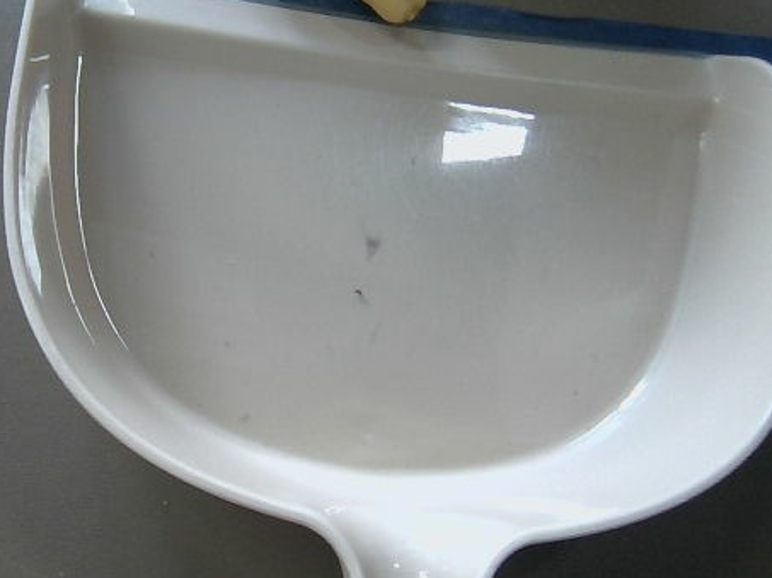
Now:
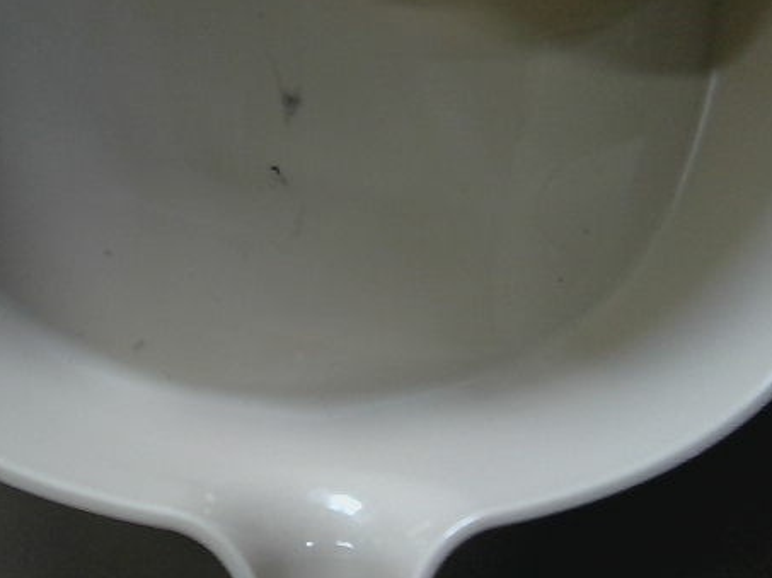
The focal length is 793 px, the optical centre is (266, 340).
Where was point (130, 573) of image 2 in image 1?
out of view
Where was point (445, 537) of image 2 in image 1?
[559, 530]
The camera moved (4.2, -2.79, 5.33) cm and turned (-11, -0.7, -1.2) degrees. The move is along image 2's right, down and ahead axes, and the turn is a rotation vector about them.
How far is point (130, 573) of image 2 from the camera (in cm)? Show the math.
Same point in image 1: out of view, so can't triangulate
Estimated depth: about 19.2 cm
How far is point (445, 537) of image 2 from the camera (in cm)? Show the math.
Same point in image 1: (559, 530)
Lens distortion: small
With the camera's turn undone = (559, 530) rotated by (11, 0.7, 1.2) degrees = (559, 381)
Shift in y = 381 - 537 = -156 px
Pixels from centre = 381 - 340 = 41 px
Depth = (focal length * move down - pixels from centre * move ahead) / shift = (793 * (-2.79) - 41 * 5.33) / (-156) = (-2212.47 - 218.53) / (-156) = -2431 / (-156) = 15.6 cm
